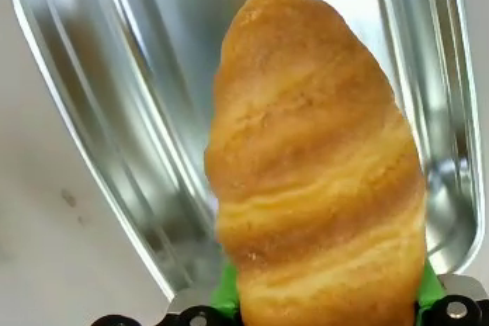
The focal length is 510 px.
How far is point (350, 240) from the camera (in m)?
0.104
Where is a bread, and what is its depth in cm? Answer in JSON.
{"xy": [312, 165], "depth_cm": 10.5}
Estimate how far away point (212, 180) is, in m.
0.114
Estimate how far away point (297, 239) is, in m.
0.105
